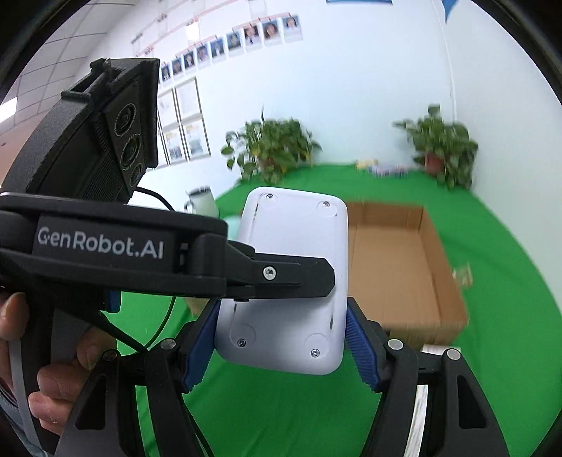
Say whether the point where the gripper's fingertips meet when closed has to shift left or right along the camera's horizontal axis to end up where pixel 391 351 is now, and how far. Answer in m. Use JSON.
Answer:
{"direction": "right", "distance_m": 0.041}

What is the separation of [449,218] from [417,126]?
730mm

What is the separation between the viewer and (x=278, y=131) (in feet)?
3.85

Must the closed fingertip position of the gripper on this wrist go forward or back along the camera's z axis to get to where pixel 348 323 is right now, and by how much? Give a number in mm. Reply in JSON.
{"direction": "back", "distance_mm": 31}

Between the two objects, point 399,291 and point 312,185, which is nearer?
point 399,291

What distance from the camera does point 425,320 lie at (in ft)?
0.94

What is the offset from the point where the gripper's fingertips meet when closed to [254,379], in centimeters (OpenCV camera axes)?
(-3.9, 15.7, 13.5)

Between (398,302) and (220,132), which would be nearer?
(398,302)

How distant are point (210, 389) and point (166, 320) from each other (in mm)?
179

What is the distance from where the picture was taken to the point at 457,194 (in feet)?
2.42

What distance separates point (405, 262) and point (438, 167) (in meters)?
0.89

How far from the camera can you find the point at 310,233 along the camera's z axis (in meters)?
0.11

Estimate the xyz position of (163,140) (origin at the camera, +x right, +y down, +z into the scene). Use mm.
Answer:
(-1215, -1063, 1811)

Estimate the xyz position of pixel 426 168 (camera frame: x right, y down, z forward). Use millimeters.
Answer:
(879, -454, 1026)

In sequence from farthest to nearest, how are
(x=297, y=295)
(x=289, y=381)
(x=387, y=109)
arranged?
(x=387, y=109) > (x=289, y=381) > (x=297, y=295)

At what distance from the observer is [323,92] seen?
3.660 ft

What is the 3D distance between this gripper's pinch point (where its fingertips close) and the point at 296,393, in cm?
19.8

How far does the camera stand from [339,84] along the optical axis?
3.436 feet

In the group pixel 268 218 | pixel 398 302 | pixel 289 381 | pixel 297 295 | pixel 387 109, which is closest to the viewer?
pixel 297 295

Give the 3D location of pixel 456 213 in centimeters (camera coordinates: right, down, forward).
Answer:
(64.1, -10.9, 59.1)

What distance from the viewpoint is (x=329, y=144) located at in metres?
1.30

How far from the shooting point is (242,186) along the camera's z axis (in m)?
1.15

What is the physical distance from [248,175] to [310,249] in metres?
1.23

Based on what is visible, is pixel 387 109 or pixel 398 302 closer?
pixel 398 302

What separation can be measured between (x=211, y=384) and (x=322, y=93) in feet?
4.93

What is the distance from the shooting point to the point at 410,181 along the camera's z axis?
92.6 centimetres
